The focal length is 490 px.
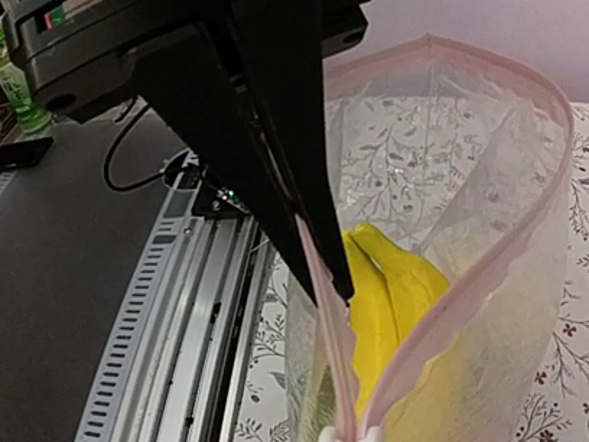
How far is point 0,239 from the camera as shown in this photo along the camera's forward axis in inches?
25.35

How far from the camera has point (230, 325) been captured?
1.587 ft

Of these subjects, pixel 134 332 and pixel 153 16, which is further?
pixel 134 332

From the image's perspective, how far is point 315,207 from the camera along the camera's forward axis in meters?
0.116

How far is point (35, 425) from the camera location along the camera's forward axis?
1.393ft

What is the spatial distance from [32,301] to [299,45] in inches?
22.21

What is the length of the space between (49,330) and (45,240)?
16.0 centimetres

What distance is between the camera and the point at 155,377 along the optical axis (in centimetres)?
44.9

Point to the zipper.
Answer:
[523, 241]

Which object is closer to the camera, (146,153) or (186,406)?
(186,406)

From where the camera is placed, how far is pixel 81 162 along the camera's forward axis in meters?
0.744

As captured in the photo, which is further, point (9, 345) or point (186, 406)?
point (9, 345)

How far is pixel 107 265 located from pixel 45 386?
0.552 feet

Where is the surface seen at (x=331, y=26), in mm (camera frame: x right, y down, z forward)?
(11, -63, 152)

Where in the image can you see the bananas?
[393, 299]

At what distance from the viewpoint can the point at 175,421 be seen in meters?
0.414

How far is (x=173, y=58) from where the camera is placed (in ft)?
0.335

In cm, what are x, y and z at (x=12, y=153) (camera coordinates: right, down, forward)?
(-51.9, -12.1, 79.8)

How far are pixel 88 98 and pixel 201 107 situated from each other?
3.2cm
